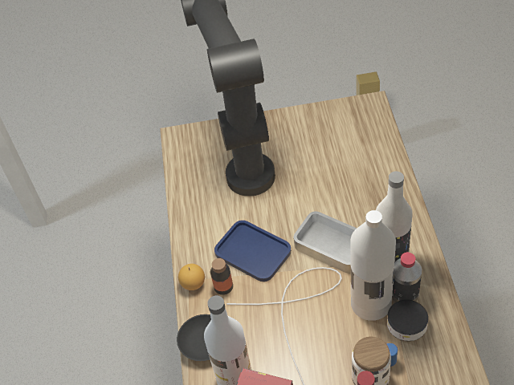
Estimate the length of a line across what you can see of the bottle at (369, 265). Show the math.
True size ≈ 8.4 cm
Opposite edges: (351, 265), (393, 265)
Size in pixels = 393 - 351 = 42 px
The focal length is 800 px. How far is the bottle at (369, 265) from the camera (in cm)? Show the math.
Depth = focal length * true size / size in pixels = 800 * 8.4 / 42 = 160.0 cm
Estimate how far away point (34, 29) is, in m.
3.958
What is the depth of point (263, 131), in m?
1.826
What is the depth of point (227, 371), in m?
1.557
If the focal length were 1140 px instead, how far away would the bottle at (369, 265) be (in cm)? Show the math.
Depth = focal length * true size / size in pixels = 1140 * 8.4 / 42 = 228.0 cm
